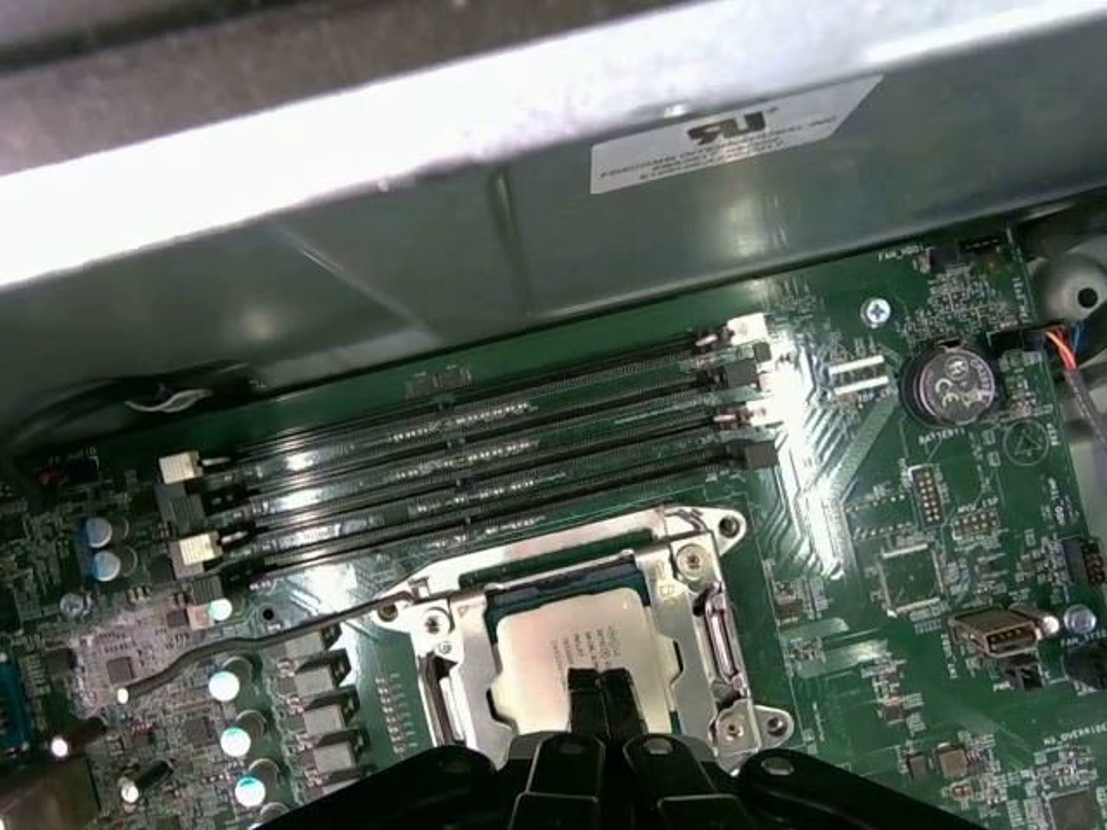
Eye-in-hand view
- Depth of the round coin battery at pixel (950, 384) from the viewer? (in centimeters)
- around 17.9 cm
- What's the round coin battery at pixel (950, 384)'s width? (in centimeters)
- around 2.4 cm
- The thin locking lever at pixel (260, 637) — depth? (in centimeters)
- around 18.4 cm
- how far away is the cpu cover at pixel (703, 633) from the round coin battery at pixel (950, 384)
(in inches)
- around 3.6 in
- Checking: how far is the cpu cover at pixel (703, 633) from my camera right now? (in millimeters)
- around 178 mm
